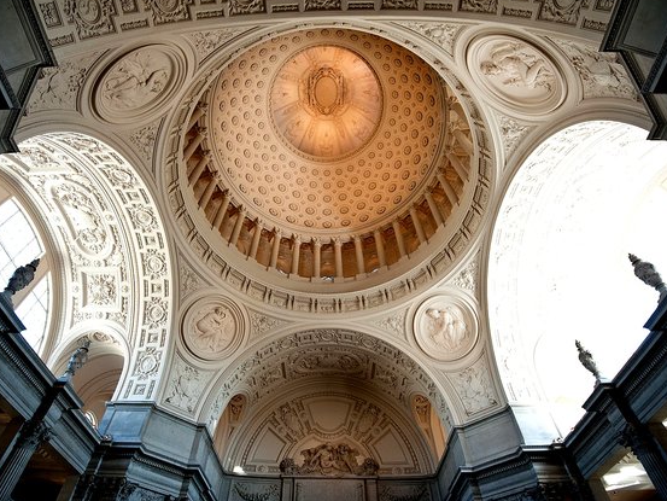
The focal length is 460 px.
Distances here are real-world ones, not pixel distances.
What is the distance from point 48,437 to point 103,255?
634cm

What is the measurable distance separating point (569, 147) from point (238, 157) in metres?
12.2

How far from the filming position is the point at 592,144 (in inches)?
531

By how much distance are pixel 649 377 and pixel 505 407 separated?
16.1 feet

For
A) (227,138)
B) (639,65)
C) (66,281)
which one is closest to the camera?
(639,65)

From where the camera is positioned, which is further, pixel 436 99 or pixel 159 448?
pixel 436 99

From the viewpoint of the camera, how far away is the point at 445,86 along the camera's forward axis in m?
16.7

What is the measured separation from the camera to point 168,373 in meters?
15.3

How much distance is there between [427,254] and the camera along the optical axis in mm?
17645

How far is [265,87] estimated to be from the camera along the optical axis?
19.1 metres

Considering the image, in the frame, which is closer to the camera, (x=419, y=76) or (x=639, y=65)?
(x=639, y=65)

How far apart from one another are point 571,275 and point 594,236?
1.55 m

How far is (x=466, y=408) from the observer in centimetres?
1566

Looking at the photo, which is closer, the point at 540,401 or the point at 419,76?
the point at 540,401

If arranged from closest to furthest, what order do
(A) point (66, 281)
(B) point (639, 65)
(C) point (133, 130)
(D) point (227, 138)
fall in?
1. (B) point (639, 65)
2. (C) point (133, 130)
3. (A) point (66, 281)
4. (D) point (227, 138)

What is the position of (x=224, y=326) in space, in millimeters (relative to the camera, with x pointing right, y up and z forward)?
(-4078, -2849, 16925)

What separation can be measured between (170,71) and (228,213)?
7.59 metres

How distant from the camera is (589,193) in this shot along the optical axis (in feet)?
48.6

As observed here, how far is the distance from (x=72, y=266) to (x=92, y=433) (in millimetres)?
5909

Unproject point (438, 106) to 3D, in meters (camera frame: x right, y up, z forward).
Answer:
(3.98, 5.47, 17.59)

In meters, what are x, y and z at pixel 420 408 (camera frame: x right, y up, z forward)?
(3.58, -6.56, 19.09)

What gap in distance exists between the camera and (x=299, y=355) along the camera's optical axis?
61.3 feet

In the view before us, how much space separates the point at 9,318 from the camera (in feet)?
30.8
